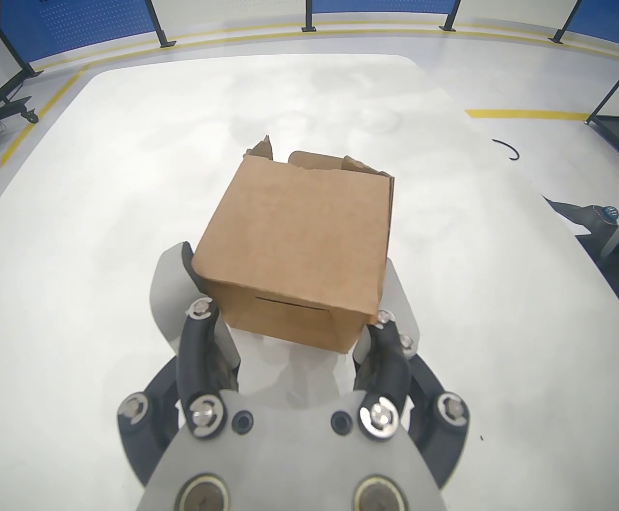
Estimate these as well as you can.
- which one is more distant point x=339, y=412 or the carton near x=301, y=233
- the carton near x=301, y=233
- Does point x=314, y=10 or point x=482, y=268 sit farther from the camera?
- point x=314, y=10
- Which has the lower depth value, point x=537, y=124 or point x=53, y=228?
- point x=53, y=228
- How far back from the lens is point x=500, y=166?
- 0.261 meters
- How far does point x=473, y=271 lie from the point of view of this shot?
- 0.186 meters
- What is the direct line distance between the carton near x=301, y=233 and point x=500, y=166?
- 0.305 meters
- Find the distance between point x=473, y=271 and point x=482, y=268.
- 0.011 meters
